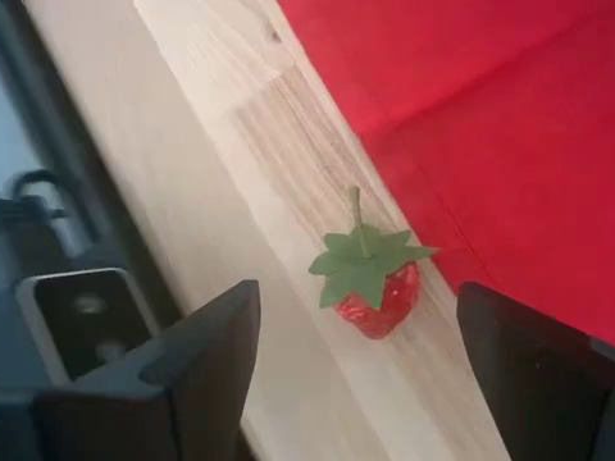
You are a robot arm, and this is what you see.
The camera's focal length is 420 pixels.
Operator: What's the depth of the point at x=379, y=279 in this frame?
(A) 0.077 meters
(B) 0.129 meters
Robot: (B) 0.129 meters
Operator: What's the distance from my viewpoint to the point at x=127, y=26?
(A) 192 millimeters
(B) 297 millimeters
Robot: (A) 192 millimeters
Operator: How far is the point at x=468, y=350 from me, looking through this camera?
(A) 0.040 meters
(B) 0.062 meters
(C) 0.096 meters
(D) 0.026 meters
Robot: (C) 0.096 meters
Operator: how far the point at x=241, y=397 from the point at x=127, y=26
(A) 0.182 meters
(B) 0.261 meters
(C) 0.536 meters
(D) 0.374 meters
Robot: (A) 0.182 meters
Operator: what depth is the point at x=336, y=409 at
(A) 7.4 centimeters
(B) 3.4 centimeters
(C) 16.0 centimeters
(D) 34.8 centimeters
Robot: (C) 16.0 centimeters
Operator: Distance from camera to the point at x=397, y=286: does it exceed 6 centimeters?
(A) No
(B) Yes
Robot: (B) Yes
